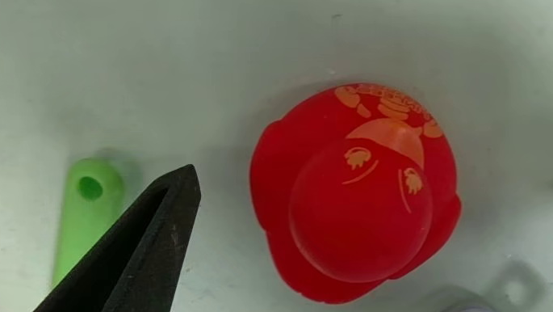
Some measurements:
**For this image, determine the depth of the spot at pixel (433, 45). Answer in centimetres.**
10.9 cm.

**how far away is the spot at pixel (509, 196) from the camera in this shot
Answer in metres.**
0.119 m.

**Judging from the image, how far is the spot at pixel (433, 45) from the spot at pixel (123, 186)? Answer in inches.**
3.3 in.

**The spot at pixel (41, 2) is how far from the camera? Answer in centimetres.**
12.8 cm.

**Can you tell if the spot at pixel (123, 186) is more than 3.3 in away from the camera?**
Yes.

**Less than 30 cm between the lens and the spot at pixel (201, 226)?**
Yes.

